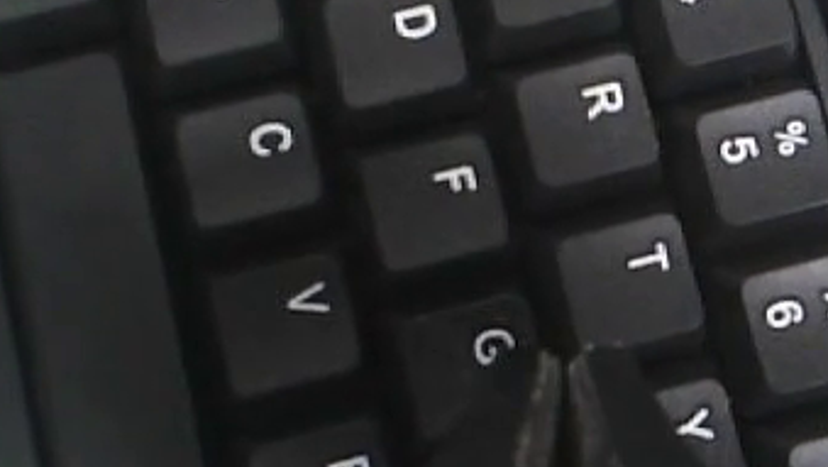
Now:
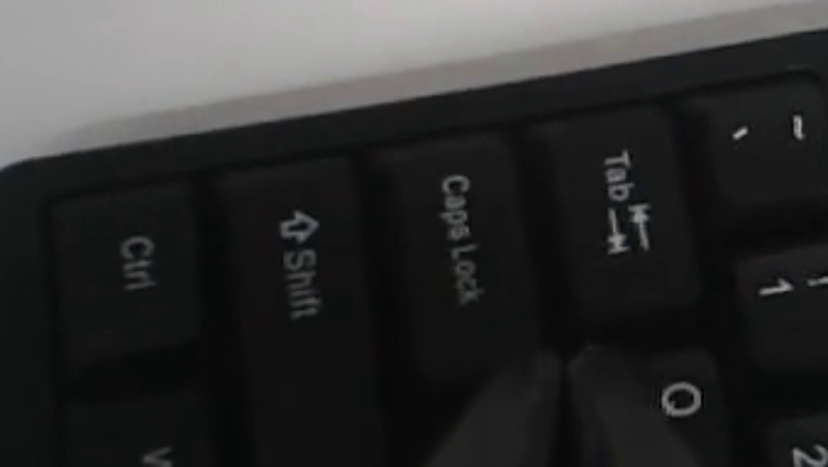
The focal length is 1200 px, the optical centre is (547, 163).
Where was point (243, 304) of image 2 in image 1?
out of view
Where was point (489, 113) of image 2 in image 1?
out of view
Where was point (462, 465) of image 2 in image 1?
on the gripper
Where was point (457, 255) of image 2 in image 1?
out of view
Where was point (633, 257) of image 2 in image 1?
out of view
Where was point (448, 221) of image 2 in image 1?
out of view
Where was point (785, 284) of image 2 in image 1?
out of view
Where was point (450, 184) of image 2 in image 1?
out of view
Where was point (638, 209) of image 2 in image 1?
out of view
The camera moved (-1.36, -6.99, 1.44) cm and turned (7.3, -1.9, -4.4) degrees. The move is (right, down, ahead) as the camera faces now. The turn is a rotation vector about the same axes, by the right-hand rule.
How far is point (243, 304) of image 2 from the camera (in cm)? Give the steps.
Same point in image 1: out of view, so can't triangulate
Estimated depth ≈ 13.9 cm
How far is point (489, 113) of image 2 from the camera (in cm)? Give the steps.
Same point in image 1: out of view, so can't triangulate
Estimated depth ≈ 14.8 cm
